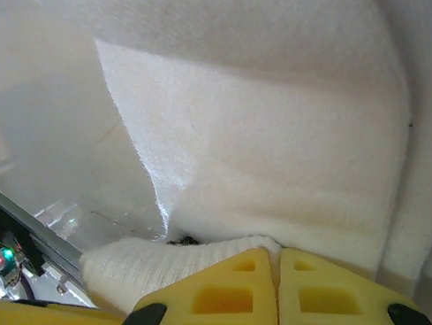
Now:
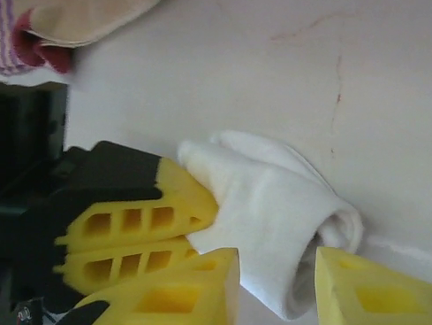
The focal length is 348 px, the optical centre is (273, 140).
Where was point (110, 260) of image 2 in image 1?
out of view
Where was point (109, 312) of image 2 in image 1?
on the gripper
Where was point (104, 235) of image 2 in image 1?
out of view
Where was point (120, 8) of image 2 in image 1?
out of view
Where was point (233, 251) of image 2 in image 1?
on the gripper
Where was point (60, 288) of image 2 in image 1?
moved
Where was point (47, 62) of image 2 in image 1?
out of view
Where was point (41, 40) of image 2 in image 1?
out of view
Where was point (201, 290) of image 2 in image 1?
on the gripper
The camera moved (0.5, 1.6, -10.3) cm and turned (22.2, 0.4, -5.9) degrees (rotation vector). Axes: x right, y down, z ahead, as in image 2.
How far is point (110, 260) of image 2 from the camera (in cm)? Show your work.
Same point in image 1: out of view, so can't triangulate
Depth by eye ≈ 14.1 cm
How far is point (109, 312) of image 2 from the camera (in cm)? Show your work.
Same point in image 1: it moves with the camera, so can't triangulate
Depth by eye ≈ 6.1 cm
